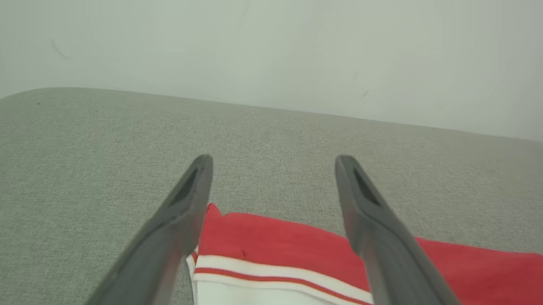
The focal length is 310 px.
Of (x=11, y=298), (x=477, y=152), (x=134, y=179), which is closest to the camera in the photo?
(x=11, y=298)

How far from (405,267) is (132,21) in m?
0.569

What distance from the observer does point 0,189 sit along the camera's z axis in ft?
0.789

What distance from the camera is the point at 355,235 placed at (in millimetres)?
84

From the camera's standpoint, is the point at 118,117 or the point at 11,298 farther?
the point at 118,117

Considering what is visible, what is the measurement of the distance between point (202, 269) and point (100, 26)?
48.8 cm

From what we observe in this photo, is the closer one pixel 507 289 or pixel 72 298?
pixel 72 298

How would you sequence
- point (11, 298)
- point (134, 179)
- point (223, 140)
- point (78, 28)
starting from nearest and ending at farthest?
point (11, 298) < point (134, 179) < point (223, 140) < point (78, 28)

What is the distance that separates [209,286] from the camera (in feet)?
0.616

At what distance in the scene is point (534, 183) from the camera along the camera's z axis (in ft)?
1.239

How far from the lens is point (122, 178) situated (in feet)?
0.878

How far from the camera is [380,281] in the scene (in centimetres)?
6.8

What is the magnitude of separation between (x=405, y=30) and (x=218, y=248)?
1.807 feet

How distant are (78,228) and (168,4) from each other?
415 millimetres

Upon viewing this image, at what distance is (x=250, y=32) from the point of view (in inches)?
21.17

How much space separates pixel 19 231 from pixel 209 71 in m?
0.414

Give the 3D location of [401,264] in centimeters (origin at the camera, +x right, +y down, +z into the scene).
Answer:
(2.8, 2.4, 6.5)

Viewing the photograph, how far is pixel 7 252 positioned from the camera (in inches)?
7.70

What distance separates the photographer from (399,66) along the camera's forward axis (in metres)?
0.603

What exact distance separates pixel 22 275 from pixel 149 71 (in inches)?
17.05

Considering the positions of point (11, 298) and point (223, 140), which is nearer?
point (11, 298)

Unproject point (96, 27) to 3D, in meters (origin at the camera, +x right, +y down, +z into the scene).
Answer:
(-0.294, -0.211, 0.503)

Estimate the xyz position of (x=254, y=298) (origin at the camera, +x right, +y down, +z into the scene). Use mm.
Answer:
(-10, 89, 184)
